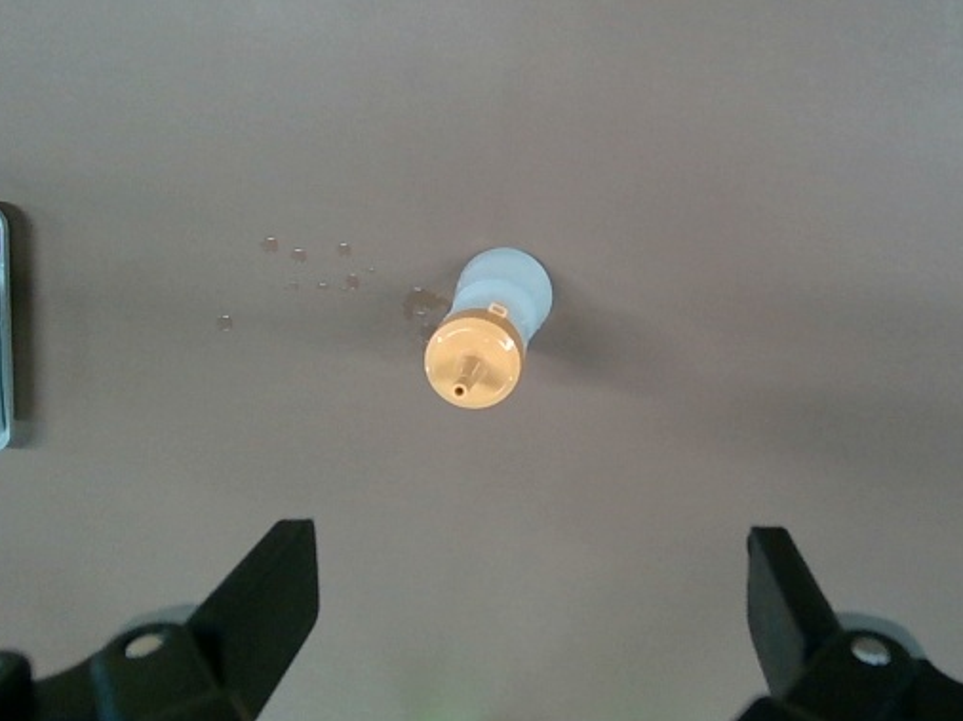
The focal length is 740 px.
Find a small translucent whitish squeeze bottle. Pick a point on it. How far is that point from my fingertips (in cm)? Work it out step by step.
Where the fingertips would meet: pixel (538, 541), depth ≈ 16.4 cm
Small translucent whitish squeeze bottle: pixel (503, 290), depth ≈ 46.5 cm
Forward = object depth − fingertip depth = 46.5 − 16.4 = 30.1 cm
Right of the fingertips ≈ -4.2 cm
Down from the fingertips ≈ -4.9 cm
Total distance = √(forward² + right² + down²) = √(30.1² + (-4.2)² + (-4.9)²) = 30.8 cm
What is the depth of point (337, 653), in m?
0.641
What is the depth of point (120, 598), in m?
0.634
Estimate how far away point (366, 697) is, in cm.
65.1
